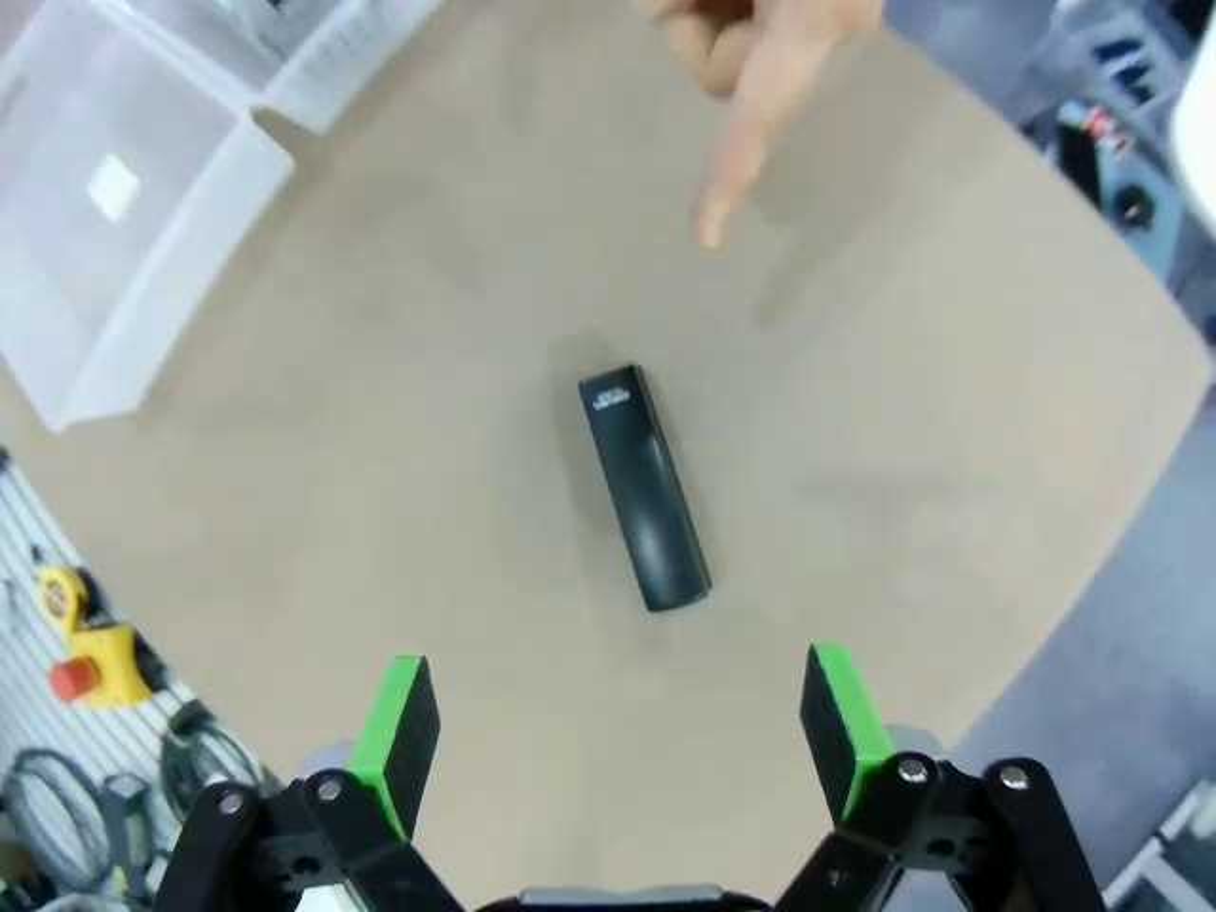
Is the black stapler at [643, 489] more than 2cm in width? yes
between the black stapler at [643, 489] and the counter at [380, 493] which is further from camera the counter
